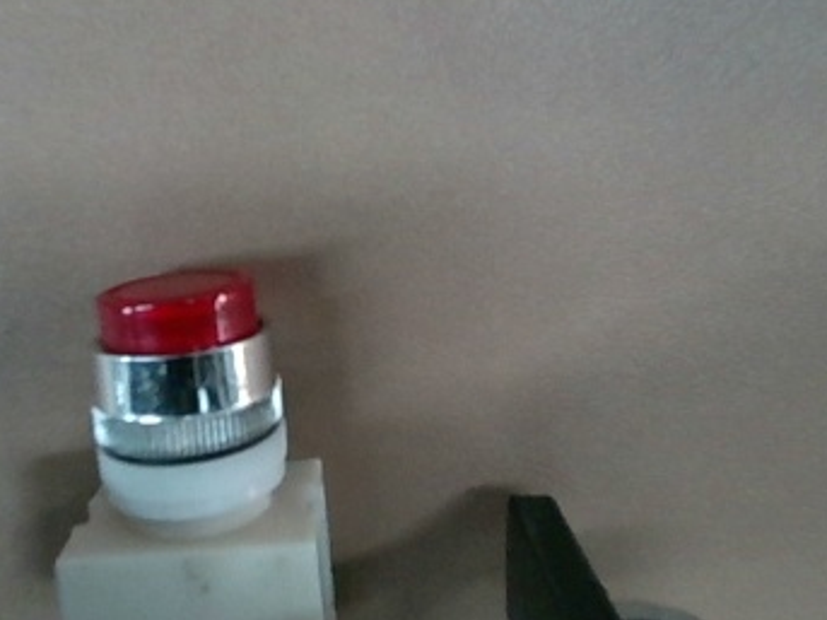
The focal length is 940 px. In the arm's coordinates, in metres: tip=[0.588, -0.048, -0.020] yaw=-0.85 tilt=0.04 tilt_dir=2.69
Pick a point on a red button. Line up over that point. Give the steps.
Red button: at (189, 512)
Spot straight below the gripper: (250, 525)
Offset right in the image ≈ -0.006 m
Offset up in the image ≈ 0.016 m
Image right, in the arm's axes = (cos(yaw), sin(yaw)) = (cos(-0.85), sin(-0.85)) = (0.660, -0.751)
Image up, in the arm's axes = (-sin(yaw), cos(yaw)) = (0.751, 0.660)
Move = offset right × image right + offset up × image up = -0.006 × (0.660, -0.751) + 0.016 × (0.751, 0.660) = (0.008, 0.015) m
New position = tip + move = (0.588, -0.048) + (0.008, 0.015) = (0.596, -0.033) m
Length of the move = √(0.008² + 0.015²) = 0.017 m
Lined up before the move (within 0.02 m)? 0.017 < 0.02, so yes
